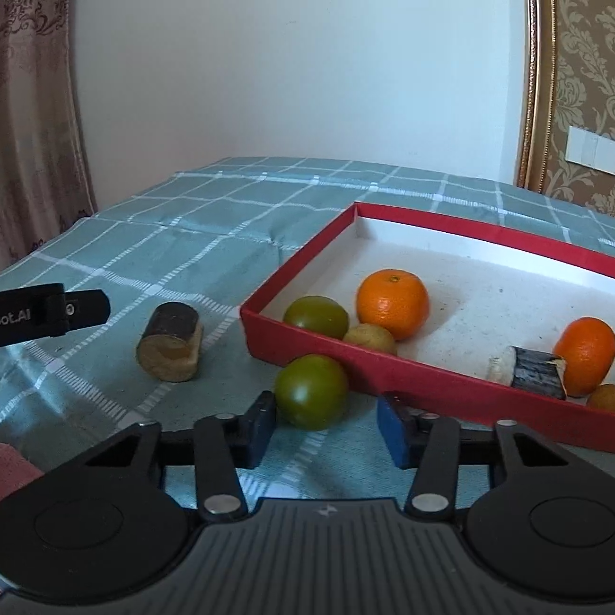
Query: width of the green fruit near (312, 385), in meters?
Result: About 0.030 m.
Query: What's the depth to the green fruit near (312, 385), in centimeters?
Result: About 13.8 cm.
